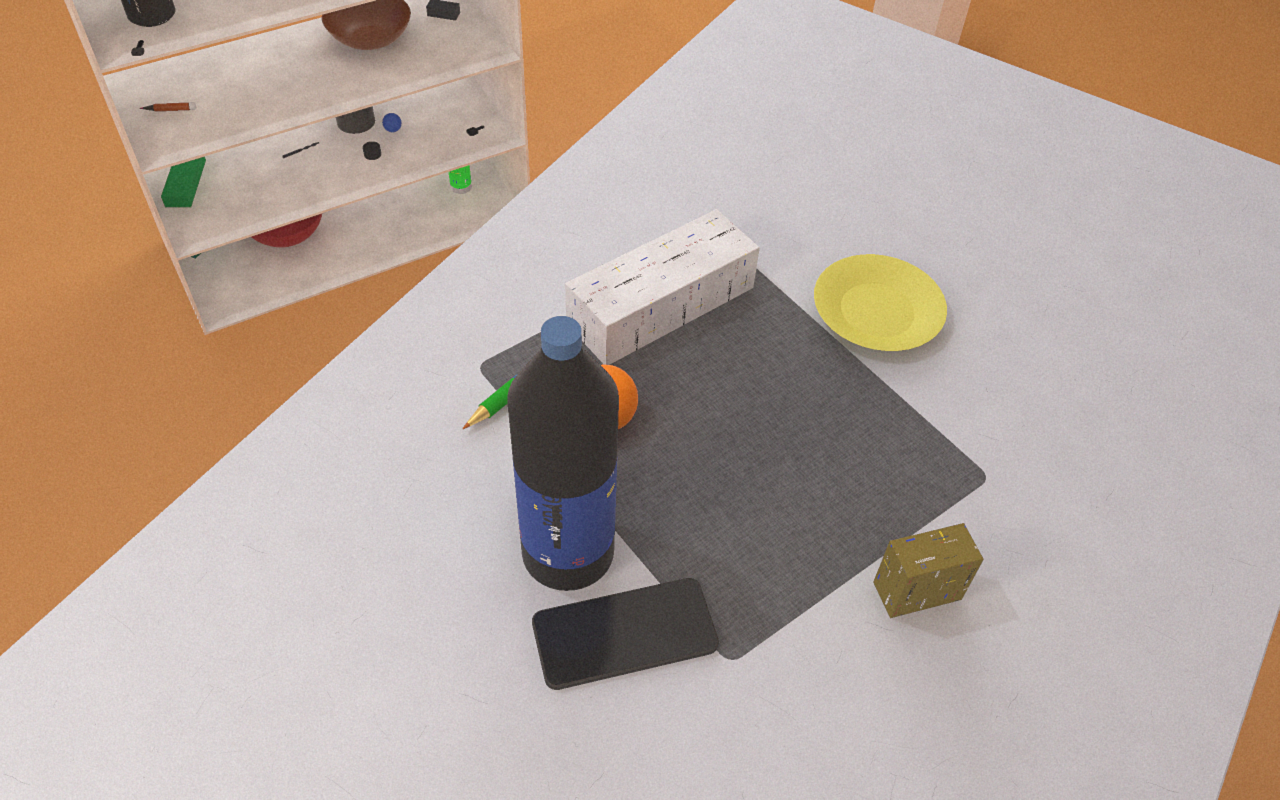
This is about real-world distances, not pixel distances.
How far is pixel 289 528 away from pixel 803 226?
69.3 centimetres

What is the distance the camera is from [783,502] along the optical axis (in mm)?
1098

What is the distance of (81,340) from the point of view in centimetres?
221.6

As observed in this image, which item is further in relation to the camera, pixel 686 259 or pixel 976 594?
pixel 686 259

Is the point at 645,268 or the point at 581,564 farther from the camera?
the point at 645,268

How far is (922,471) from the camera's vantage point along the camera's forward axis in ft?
3.697

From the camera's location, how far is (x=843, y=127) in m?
1.472

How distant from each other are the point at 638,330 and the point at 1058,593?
0.494m

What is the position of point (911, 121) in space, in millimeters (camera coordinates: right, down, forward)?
(363, -373, 1485)

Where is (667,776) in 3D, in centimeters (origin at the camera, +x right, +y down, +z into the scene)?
(2.3, 31.4, 92.4)

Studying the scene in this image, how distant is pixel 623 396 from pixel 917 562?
32.5cm

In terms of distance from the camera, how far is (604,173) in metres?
1.397

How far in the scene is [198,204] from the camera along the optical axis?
2.166 meters

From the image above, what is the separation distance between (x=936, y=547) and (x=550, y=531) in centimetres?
34.1

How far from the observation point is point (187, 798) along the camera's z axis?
0.899 m

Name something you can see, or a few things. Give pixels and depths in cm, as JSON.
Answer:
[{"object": "bottle", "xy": [565, 459], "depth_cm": 86.5}, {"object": "box", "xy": [661, 285], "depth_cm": 118.7}]

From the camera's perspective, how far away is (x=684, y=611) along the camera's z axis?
1010 millimetres

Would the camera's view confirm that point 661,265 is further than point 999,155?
No
